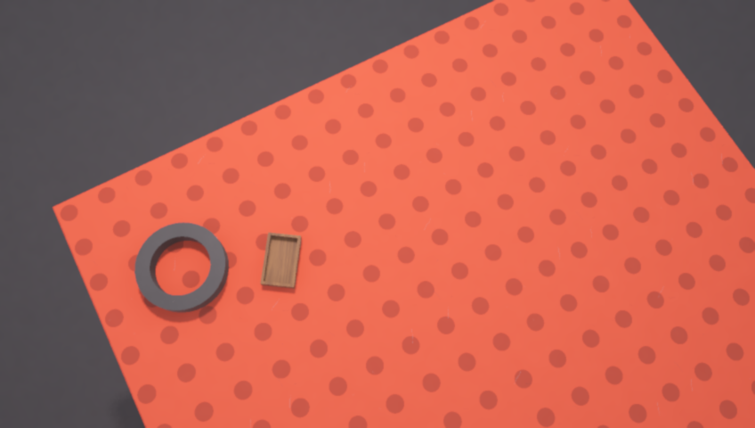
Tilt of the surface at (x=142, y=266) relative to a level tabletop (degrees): 0
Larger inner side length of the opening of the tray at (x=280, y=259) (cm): 6.1
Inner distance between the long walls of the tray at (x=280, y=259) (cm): 3.6
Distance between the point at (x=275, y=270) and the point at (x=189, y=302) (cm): 11.4
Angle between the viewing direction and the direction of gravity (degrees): 16
